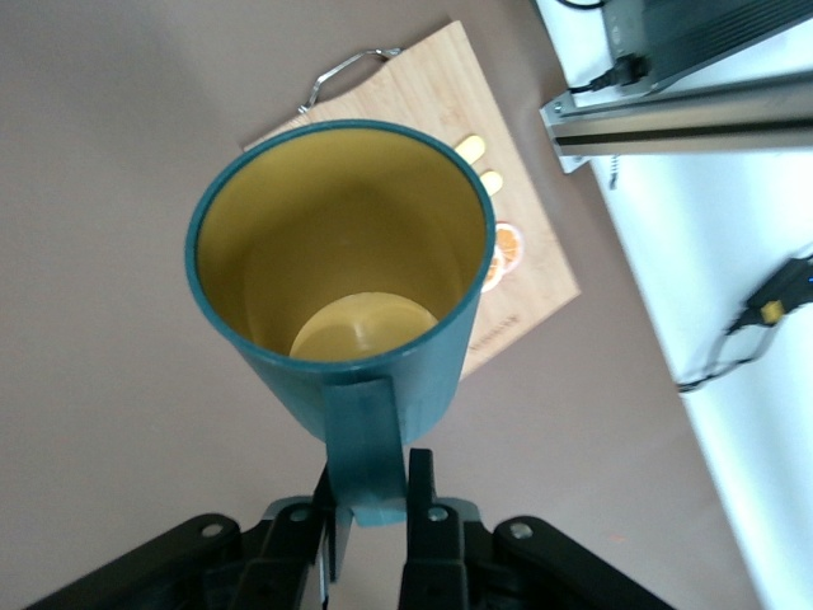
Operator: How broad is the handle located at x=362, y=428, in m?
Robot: About 0.018 m across.
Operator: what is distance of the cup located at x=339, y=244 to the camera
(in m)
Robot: It's about 0.191 m away.
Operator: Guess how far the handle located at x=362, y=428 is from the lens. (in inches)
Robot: 4.7 in from the camera.
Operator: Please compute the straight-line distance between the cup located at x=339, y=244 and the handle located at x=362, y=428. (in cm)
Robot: roughly 9.1 cm
